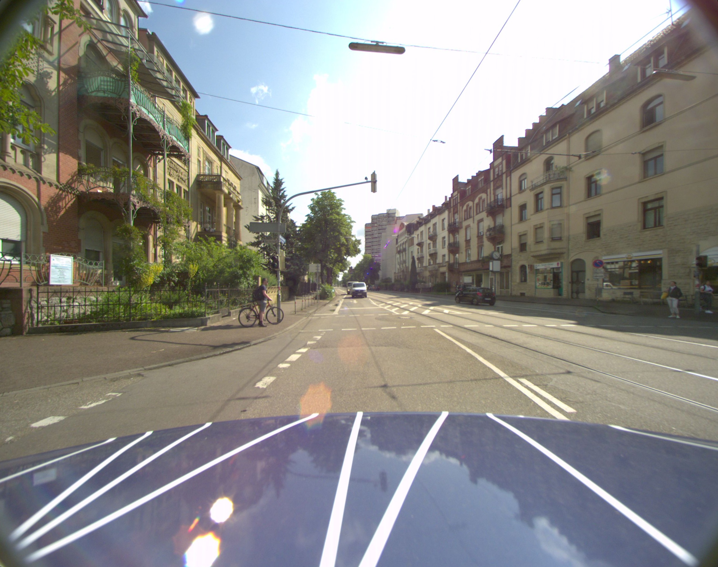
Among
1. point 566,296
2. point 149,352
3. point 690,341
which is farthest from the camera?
point 566,296

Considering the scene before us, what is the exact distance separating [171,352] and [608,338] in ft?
39.6

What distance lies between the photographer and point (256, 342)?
302 inches

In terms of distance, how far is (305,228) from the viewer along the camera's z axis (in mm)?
30012

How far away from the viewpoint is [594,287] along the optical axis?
68.3 ft

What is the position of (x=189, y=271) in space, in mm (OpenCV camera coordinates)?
(-8238, -713, 12112)

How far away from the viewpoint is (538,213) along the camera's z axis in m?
25.1

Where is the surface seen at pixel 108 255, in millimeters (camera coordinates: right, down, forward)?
(-11843, -1449, 11867)

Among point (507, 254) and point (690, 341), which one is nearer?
point (690, 341)

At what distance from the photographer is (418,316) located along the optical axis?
1228 cm

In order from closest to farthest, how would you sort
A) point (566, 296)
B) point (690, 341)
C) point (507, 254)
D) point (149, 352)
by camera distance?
1. point (149, 352)
2. point (690, 341)
3. point (566, 296)
4. point (507, 254)

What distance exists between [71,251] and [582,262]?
109ft

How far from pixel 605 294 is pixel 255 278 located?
2617 cm

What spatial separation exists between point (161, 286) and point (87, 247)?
308 cm

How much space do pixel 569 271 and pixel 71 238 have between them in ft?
109

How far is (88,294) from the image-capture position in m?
8.78

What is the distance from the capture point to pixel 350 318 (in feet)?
41.2

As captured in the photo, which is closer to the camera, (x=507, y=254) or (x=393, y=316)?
(x=393, y=316)

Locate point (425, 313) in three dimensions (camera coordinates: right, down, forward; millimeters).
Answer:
(3511, 1457, 13584)

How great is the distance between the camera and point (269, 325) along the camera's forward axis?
9867 millimetres

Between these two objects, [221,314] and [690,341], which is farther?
[221,314]

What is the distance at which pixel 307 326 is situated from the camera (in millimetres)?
10548

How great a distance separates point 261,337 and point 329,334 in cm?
223
